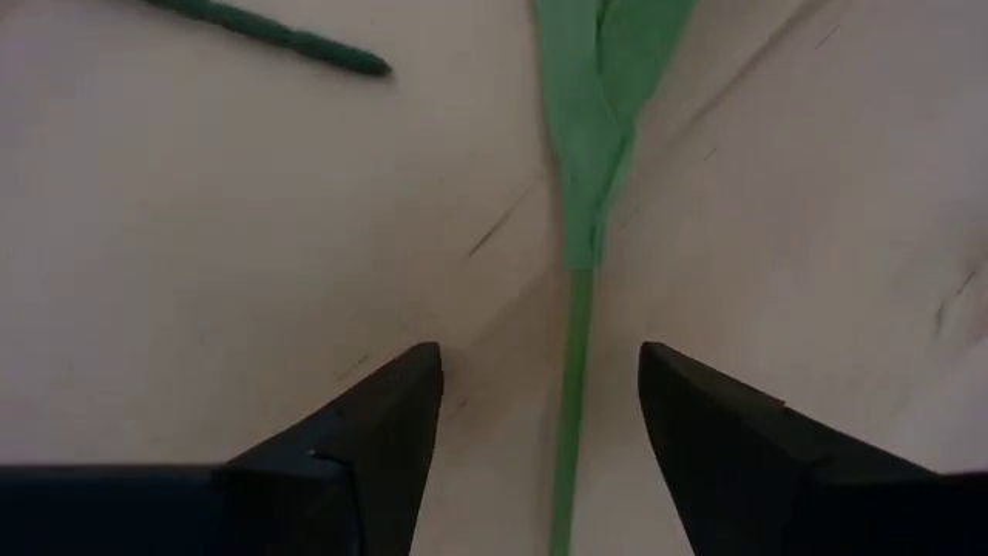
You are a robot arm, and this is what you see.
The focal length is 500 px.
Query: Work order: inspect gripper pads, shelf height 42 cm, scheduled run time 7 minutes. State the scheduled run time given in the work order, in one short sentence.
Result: The scheduled run time is 7 minutes.
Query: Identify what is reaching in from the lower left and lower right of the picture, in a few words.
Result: Black gripper fingers
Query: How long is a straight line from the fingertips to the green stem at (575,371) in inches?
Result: It measures 0.3 in.
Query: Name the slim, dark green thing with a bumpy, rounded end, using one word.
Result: Rod
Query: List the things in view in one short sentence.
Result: There is a flat green strip that widens at the top, a dark green rod, two black gripper fingers and a pale, marked surface.
